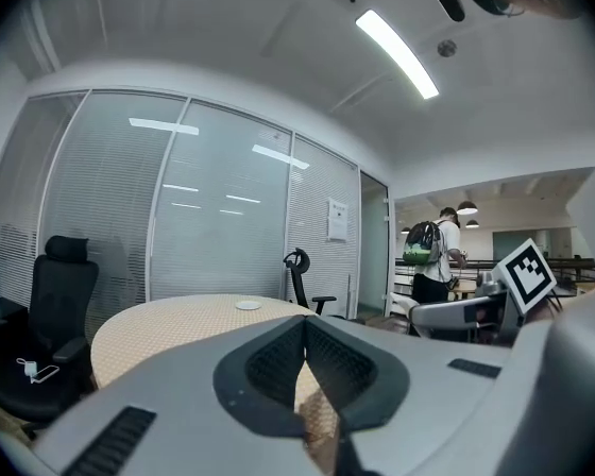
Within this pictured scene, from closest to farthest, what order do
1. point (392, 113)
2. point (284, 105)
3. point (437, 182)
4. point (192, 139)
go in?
point (192, 139)
point (284, 105)
point (437, 182)
point (392, 113)

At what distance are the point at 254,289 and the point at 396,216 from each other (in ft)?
9.137

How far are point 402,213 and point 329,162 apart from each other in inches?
76.36

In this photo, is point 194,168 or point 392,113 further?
point 392,113

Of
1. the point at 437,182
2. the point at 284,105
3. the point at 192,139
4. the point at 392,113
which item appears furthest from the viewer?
the point at 392,113

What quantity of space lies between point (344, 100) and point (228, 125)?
5.018ft

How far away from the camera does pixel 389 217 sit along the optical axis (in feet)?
8.400

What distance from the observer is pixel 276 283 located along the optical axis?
1.399 m

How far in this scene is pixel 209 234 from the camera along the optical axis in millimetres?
1120

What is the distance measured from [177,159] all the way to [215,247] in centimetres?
74.2

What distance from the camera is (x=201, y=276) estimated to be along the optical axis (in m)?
1.071

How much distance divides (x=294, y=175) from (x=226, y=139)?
717 mm

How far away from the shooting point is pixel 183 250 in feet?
3.324

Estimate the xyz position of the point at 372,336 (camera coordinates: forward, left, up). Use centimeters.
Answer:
(7.0, -3.8, -5.0)

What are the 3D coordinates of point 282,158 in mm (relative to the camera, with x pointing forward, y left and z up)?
(1478, 151, 779)

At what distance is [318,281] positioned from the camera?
64.88 inches

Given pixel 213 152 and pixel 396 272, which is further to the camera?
pixel 396 272

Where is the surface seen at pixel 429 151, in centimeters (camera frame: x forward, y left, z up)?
(207.2, -224.5, 147.7)

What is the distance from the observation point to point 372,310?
2496 millimetres

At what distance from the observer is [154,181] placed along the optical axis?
0.899 meters

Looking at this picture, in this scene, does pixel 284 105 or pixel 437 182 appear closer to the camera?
pixel 284 105

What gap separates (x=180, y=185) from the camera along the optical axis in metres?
1.006

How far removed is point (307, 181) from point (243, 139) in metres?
0.744
